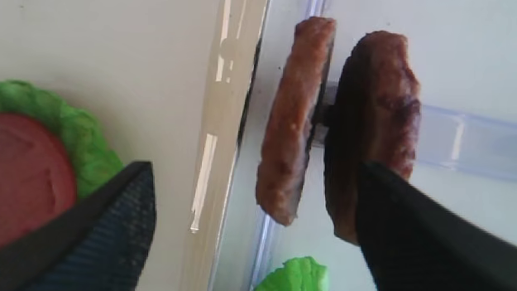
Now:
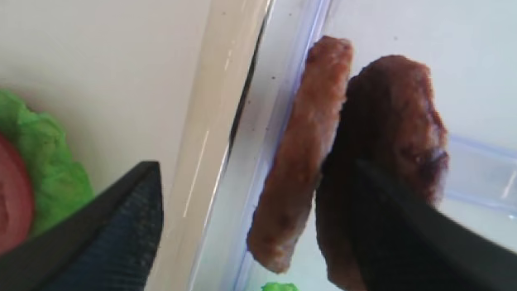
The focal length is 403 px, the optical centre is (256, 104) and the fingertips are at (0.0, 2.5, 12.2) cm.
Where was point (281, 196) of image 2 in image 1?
[277, 145]
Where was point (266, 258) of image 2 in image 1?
[271, 205]
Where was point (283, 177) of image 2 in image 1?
[277, 128]
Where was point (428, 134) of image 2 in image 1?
[400, 85]
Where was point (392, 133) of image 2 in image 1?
[373, 91]
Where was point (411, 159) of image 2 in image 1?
[386, 106]
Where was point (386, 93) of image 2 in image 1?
[368, 60]
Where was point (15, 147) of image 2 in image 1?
[59, 139]
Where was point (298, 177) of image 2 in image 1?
[290, 127]
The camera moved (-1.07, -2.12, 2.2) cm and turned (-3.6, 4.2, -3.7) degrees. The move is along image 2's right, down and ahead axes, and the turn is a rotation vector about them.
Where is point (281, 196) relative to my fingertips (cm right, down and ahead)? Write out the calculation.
Same point in image 1: (277, 145)
Lens distortion: small
Corrected for the turn = (277, 145) rotated by (3.6, -4.2, 3.7) degrees = (246, 120)
Parallax in y = 120 - 196 = -76 px
Pixels from centre = 120 - 104 = 16 px
Depth = (focal length * move down - pixels from centre * move ahead) / parallax = (403 * (-2.12) - 16 * 2.2) / (-76) = (-854.36 - 35.2) / (-76) = -889.56 / (-76) = 11.7 cm
Right of the camera = (x - centre x) * depth / focal length = (281 - 256) * 11.7 / 403 = 0.7 cm
Down from the camera = (y - centre y) * depth / focal length = (196 - 104) * 11.7 / 403 = 2.7 cm
From the fingertips = (right, down, depth) - fingertips = (0.7, 2.7, 11.7) - (0.0, 2.5, 12.2) = (0.7, 0.2, -0.5) cm
Is that point where the fingertips would close? yes
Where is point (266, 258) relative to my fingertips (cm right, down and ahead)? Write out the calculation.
Same point in image 1: (271, 205)
Lens distortion: small
Corrected for the turn = (271, 205) rotated by (3.6, -4.2, 3.7) degrees = (236, 178)
Parallax in y = 178 - 258 = -80 px
Pixels from centre = 178 - 104 = 74 px
Depth = (focal length * move down - pixels from centre * move ahead) / parallax = (403 * (-2.12) - 74 * 2.2) / (-80) = (-854.36 - 162.8) / (-80) = -1017.16 / (-80) = 12.7 cm
Right of the camera = (x - centre x) * depth / focal length = (266 - 256) * 12.7 / 403 = 0.3 cm
Down from the camera = (y - centre y) * depth / focal length = (258 - 104) * 12.7 / 403 = 4.9 cm
From the fingertips = (right, down, depth) - fingertips = (0.3, 4.9, 12.7) - (0.0, 2.5, 12.2) = (0.3, 2.4, 0.5) cm
Is that point where the fingertips would close? no
